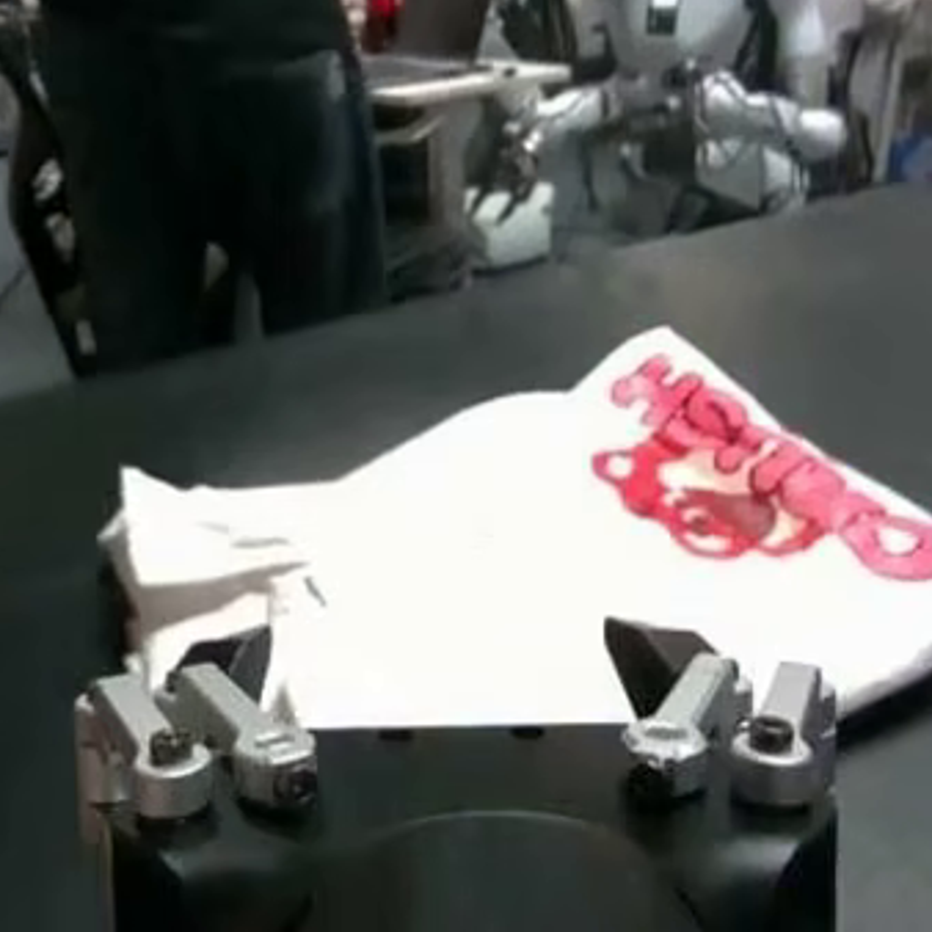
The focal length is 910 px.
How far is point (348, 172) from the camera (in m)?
1.088
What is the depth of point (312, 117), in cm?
102.7
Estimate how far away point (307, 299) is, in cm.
117.4
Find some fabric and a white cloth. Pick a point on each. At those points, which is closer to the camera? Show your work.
Fabric: pixel (219, 150), depth ≈ 102.8 cm
White cloth: pixel (434, 574), depth ≈ 30.8 cm
Depths: 30.8 < 102.8
Closer to the camera: white cloth
